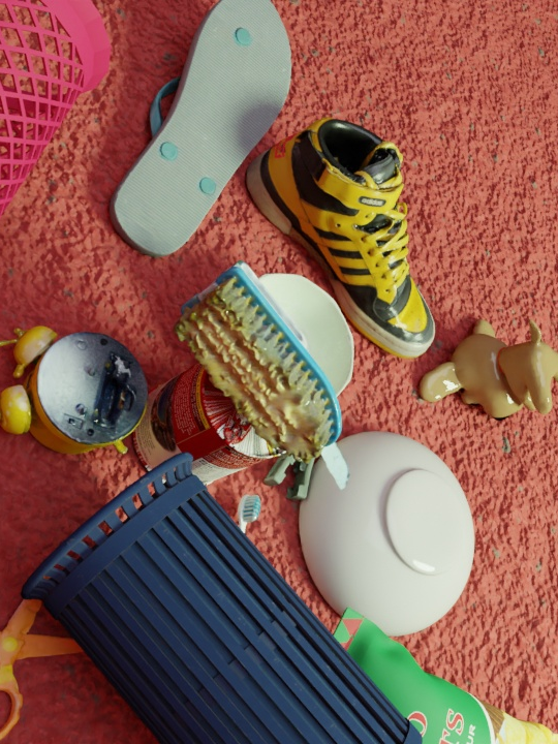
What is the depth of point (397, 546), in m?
0.77
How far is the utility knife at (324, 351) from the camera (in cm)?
73.3
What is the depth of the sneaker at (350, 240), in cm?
84.4
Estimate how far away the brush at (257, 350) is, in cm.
63.8
